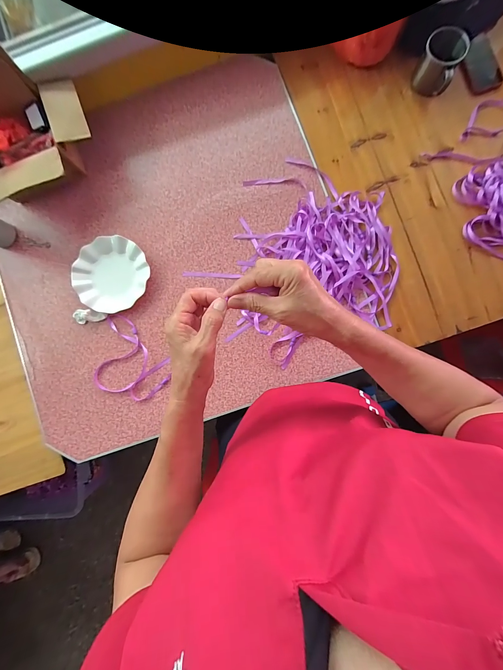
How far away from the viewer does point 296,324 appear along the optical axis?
289 mm

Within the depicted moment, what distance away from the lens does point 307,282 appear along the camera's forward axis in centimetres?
27.9

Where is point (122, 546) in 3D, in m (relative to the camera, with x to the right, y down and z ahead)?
(-0.153, 0.252, 0.316)

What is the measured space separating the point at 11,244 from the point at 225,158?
582 millimetres

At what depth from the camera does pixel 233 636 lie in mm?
152

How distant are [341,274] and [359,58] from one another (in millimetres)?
528

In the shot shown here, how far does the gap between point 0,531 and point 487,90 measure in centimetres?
248.8

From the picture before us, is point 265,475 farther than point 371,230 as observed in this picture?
No

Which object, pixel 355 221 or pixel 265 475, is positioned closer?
pixel 265 475

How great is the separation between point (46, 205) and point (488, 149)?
3.613 ft

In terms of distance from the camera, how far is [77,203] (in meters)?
0.665

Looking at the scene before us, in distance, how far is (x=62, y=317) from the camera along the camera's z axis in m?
0.666

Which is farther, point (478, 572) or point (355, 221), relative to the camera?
point (355, 221)

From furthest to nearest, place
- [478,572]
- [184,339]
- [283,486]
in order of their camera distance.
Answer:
1. [184,339]
2. [283,486]
3. [478,572]

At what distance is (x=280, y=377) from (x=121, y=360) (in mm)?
391

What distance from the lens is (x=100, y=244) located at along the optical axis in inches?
25.36

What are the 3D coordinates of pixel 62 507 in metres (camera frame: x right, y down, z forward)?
(-0.851, 0.778, 1.196)

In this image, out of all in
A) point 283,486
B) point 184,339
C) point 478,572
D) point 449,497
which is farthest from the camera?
point 184,339

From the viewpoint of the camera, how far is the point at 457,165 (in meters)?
0.636

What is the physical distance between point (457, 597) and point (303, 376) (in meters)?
0.490

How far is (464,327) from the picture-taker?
1.995 ft

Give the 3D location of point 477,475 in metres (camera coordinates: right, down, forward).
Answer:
(0.143, 0.089, 0.168)

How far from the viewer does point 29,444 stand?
0.696m
